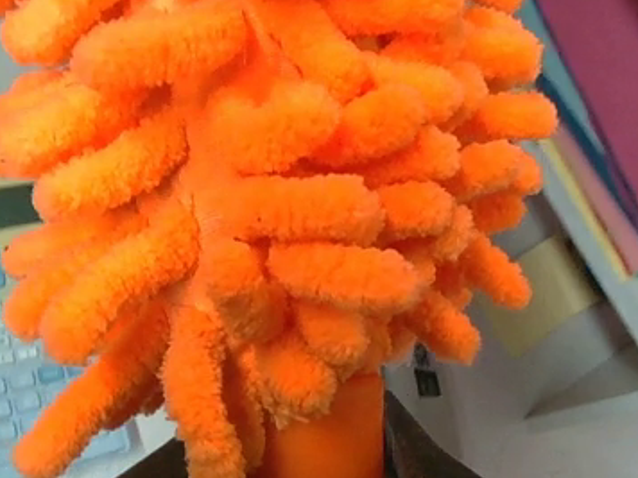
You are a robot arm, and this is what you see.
camera proximity the spot at x=115, y=88 vs the spot at x=590, y=197: the spot at x=115, y=88
the spot at x=343, y=176 z-depth: 8.5 centimetres
3D dist the spot at x=429, y=324 to the spot at x=90, y=308: 4.9 centimetres
camera proximity the spot at x=79, y=244 vs the spot at x=549, y=292: the spot at x=79, y=244
camera depth of the spot at x=429, y=324: 10.5 centimetres
the spot at x=90, y=308 depth: 8.3 centimetres
the spot at x=343, y=176 to the spot at x=549, y=292 straight line: 39.9 centimetres
